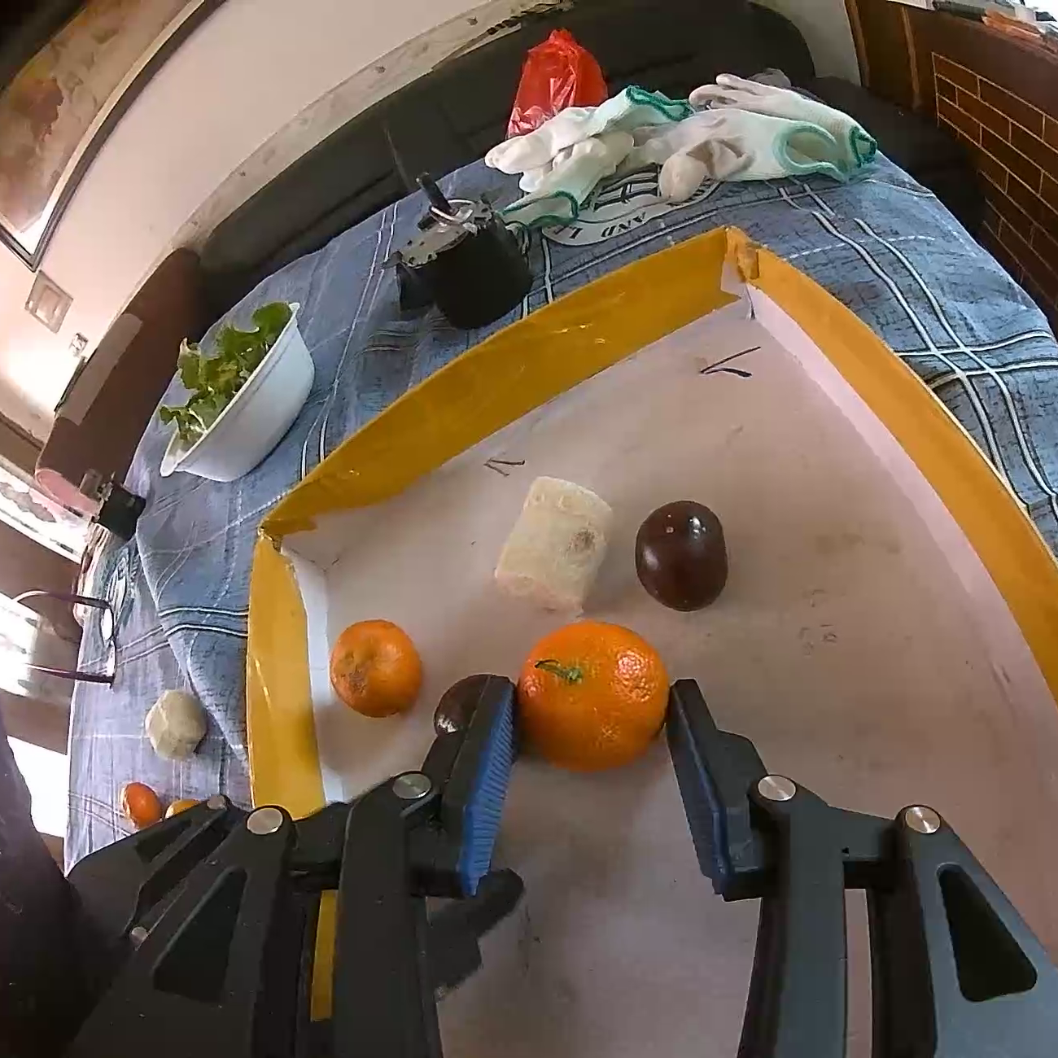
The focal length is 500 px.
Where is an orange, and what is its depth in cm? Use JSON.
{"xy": [592, 684], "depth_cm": 10.9}
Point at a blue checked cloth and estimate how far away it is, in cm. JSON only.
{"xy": [877, 240], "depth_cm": 16.1}
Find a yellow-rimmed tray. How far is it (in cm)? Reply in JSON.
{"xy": [900, 644], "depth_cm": 11.2}
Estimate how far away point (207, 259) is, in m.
1.105
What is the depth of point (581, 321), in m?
0.165
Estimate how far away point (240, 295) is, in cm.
121.2
